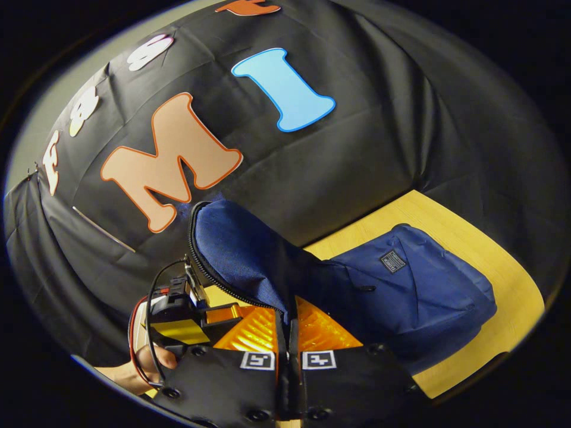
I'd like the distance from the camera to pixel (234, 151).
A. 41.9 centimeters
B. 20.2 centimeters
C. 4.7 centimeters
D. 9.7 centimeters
A. 41.9 centimeters
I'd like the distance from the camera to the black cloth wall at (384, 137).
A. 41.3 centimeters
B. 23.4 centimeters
A. 41.3 centimeters
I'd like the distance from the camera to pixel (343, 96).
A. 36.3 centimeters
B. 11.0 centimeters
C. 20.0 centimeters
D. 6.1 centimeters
A. 36.3 centimeters
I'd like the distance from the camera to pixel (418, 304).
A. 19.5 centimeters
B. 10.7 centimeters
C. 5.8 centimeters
A. 19.5 centimeters
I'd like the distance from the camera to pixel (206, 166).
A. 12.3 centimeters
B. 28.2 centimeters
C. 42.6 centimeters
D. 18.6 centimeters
C. 42.6 centimeters
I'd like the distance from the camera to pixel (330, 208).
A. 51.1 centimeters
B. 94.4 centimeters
A. 51.1 centimeters
